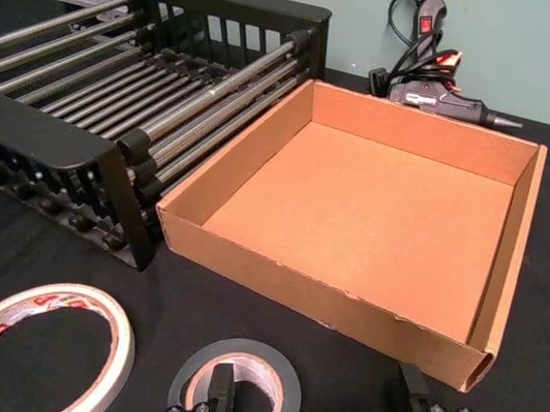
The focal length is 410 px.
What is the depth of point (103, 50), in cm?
39.0
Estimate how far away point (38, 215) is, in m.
0.292
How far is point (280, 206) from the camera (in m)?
0.302
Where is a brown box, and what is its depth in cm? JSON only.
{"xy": [376, 216], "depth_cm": 29.8}
